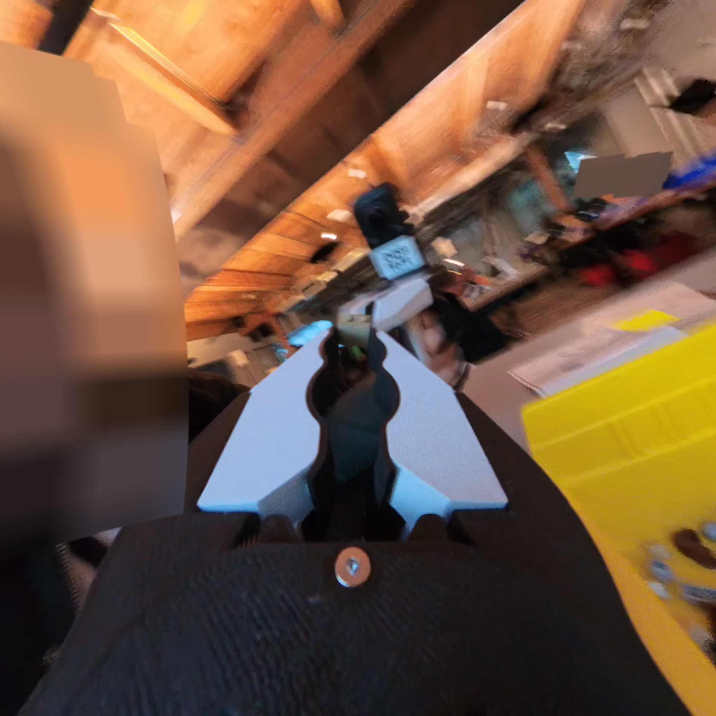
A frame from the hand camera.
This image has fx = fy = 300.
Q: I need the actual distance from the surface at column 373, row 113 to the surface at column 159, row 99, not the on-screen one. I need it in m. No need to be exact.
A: Approximately 2.02 meters
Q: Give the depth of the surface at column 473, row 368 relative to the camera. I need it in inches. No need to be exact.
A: Approximately 29 inches
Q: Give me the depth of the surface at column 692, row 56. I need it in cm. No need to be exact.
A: Approximately 437 centimeters
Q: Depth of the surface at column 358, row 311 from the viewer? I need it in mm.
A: Approximately 179 millimeters
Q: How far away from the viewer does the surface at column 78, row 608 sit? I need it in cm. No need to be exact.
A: Approximately 25 centimeters
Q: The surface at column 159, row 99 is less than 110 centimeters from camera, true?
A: No
